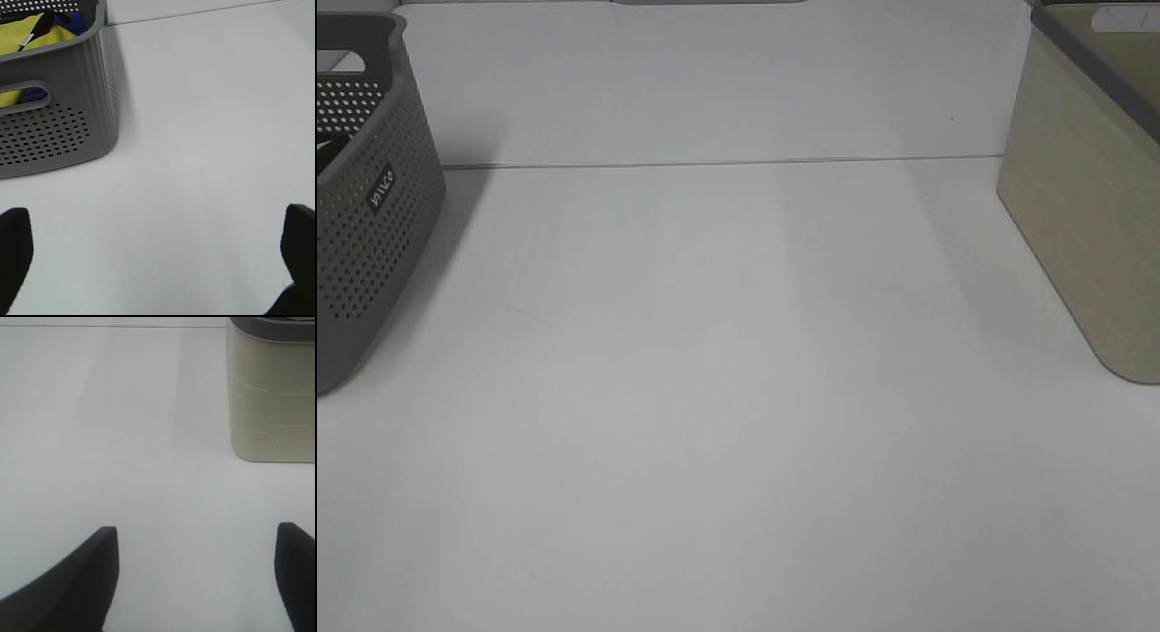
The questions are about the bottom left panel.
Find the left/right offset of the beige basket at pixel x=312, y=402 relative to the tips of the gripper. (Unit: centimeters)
right 13.0 cm
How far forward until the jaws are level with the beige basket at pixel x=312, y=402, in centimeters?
24.5 cm
